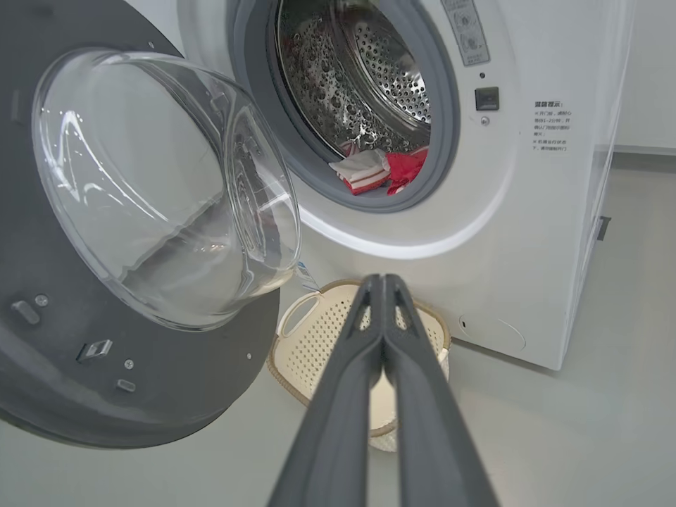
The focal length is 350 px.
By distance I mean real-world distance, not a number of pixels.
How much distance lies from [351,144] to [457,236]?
262mm

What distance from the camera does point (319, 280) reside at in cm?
76.4

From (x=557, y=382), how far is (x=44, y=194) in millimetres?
656

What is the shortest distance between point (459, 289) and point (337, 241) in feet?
0.700

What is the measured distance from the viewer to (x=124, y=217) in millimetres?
257

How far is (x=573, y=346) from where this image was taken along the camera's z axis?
0.561m

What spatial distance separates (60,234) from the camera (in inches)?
8.94

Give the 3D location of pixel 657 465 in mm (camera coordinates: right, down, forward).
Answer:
(420, 281, 416)

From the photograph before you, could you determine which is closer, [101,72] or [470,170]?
[101,72]

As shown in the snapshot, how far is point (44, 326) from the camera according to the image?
0.676ft

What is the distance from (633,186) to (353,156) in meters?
0.698

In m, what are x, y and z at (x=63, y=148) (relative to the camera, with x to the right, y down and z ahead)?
(-0.178, -0.068, 0.235)

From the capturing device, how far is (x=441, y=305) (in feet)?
1.841

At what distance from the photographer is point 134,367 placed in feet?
0.841

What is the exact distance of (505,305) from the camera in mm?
467

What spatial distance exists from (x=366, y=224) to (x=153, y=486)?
1.936ft

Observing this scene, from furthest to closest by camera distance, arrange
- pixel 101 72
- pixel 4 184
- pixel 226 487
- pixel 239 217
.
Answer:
1. pixel 226 487
2. pixel 239 217
3. pixel 101 72
4. pixel 4 184

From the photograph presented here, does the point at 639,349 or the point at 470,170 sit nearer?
the point at 470,170

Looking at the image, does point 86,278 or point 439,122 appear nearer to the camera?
point 86,278

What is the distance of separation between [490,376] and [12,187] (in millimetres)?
619

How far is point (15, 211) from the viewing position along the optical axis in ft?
0.673

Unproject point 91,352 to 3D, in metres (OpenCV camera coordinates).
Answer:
(-0.155, 0.062, 0.230)

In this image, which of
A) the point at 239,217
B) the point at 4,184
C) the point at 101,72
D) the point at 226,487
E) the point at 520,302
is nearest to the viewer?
the point at 4,184
